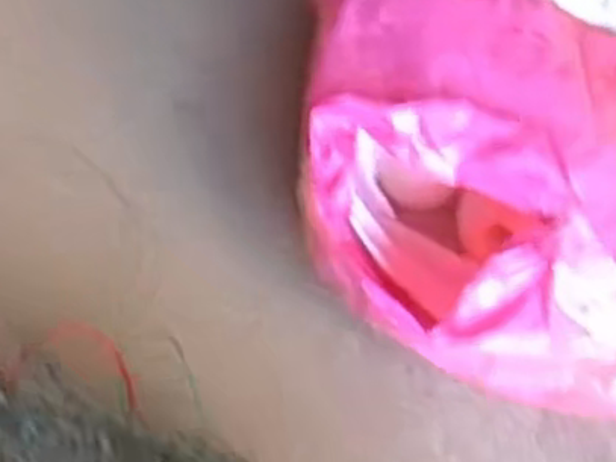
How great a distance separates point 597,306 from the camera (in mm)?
444

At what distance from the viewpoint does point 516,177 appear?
0.440 meters

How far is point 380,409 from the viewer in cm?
50.7

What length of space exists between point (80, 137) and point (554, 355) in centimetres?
30.5

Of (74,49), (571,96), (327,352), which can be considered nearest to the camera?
(571,96)

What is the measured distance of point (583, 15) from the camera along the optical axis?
0.492 meters

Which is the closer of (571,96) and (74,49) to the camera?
(571,96)

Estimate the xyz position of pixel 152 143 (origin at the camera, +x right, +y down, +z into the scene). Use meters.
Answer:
(-0.093, -0.052, 0.601)

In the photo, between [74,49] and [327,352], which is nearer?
[327,352]

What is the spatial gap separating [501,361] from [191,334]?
16.3 centimetres

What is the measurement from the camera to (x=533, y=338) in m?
0.439

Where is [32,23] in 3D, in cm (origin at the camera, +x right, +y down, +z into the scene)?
(-17.8, -13.4, 64.9)

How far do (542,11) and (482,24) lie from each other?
28mm

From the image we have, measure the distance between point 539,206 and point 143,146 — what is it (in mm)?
255

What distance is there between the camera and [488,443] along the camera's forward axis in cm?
50.8

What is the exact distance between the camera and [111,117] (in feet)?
1.996

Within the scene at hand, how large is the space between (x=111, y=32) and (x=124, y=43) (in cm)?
1.6

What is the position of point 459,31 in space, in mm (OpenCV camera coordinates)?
(69, -91, 471)

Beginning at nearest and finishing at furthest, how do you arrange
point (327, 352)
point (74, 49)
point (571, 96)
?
point (571, 96), point (327, 352), point (74, 49)

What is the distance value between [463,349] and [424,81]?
0.401ft

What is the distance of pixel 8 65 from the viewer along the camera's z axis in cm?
62.1

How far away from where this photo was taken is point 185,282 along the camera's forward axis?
54.8 cm
